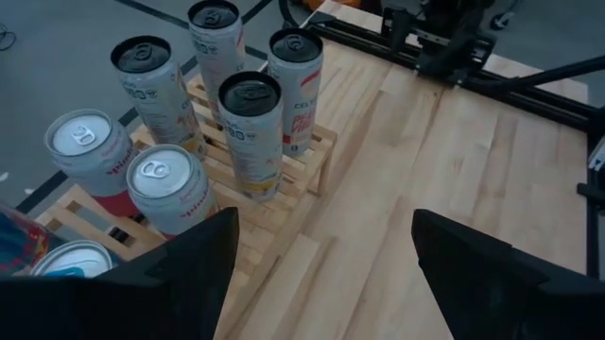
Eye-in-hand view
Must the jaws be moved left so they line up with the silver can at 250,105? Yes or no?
yes
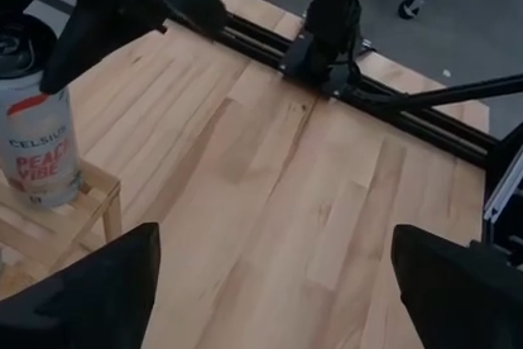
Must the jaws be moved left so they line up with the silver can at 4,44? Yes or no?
yes
